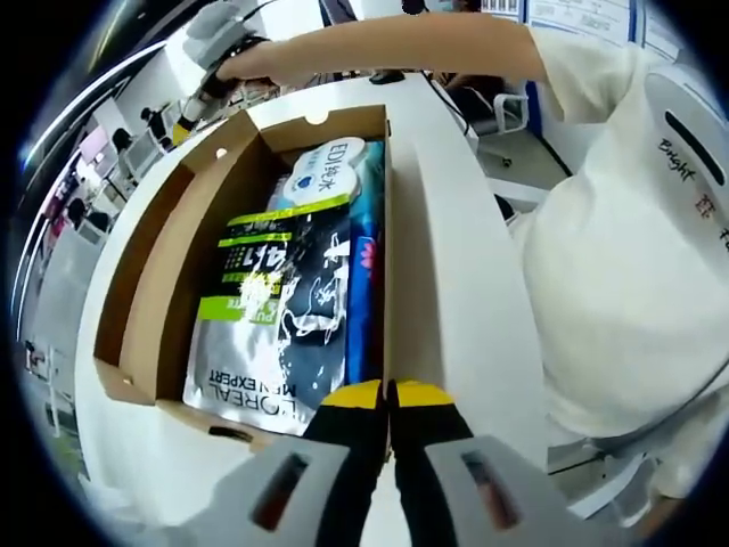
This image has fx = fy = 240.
Of the spot at column 220, row 169 and the open cardboard shoe box near column 191, row 251, the more distant from the viewpoint is the spot at column 220, row 169.
Seen from the camera, the white table near column 468, row 286 lies at a depth of 20.1 centimeters.
From the camera's viewpoint, the farther of the spot at column 259, row 279 and the spot at column 433, row 148 is the spot at column 433, row 148.
The depth of the spot at column 483, row 294 is 19.6 centimeters.
The spot at column 238, row 259 sits 15.7 centimeters from the camera.
Straight-line distance, the spot at column 483, row 294 to the white table near column 468, row 286: 1.5 centimeters.
In this image, the depth of the spot at column 254, row 320 is roughly 13.3 centimeters.
The direct distance between the spot at column 254, row 320 and the open cardboard shoe box near column 191, row 251 works out to 8.4 centimeters.
